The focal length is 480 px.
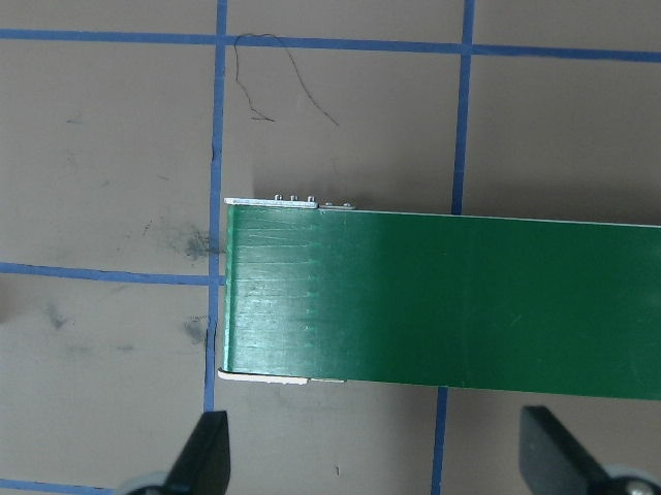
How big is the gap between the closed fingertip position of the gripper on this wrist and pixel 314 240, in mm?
262

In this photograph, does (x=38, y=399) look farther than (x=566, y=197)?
Yes

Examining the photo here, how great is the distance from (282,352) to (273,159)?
0.19 meters

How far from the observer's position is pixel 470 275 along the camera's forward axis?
40.9 centimetres

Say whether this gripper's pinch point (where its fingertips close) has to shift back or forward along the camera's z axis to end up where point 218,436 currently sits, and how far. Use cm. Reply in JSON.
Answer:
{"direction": "back", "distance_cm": 2.8}

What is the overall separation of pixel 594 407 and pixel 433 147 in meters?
0.31

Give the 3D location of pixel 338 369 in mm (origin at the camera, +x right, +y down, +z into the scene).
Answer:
(3, 108, 417)

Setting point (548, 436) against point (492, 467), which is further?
point (492, 467)

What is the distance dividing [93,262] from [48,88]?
7.20 inches

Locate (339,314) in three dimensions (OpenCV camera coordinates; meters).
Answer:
(0.004, 0.059, 0.416)

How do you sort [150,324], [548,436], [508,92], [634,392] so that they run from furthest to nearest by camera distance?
[150,324]
[508,92]
[634,392]
[548,436]

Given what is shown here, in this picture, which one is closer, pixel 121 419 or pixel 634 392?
pixel 634 392

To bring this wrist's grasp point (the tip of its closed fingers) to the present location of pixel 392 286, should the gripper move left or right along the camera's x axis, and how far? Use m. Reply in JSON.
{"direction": "right", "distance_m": 0.038}

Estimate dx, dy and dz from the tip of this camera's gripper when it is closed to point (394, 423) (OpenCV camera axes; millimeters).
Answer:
(49, 124, 333)

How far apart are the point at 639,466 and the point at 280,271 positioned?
0.42m

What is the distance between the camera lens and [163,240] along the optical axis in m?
0.49

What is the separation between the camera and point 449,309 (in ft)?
1.35

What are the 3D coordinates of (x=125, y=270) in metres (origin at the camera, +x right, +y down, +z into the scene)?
(-0.217, 0.025, 0.494)

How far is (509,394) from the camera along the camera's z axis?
0.49m

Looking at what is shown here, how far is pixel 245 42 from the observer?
472 millimetres

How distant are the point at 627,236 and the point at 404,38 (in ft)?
0.89

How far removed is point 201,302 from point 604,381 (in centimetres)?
38.2

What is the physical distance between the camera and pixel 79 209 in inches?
19.35

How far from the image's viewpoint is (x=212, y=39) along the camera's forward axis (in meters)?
0.47

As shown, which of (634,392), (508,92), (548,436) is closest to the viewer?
(548,436)

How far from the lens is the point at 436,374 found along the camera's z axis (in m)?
0.41

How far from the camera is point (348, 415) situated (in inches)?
19.47
